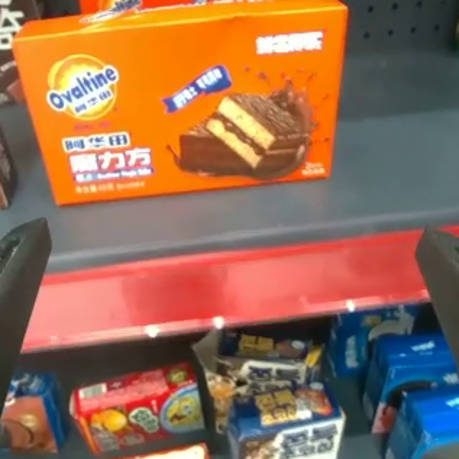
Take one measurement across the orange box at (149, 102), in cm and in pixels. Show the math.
True span ≈ 17.5 cm
Endpoints: (32, 114), (339, 83)
Span in pixels = √((339 - 32)² + (114 - 83)²) = 309 px
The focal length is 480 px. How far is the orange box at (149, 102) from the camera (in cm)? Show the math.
Distance from the camera = focal length · true span / span in pixels = 480 · 17.5 / 309 = 27.2 cm
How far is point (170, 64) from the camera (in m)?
0.257
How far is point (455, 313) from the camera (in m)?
0.105
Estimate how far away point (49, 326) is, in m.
0.265
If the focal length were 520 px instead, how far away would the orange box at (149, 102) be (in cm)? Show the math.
Distance from the camera = focal length · true span / span in pixels = 520 · 17.5 / 309 = 29.4 cm
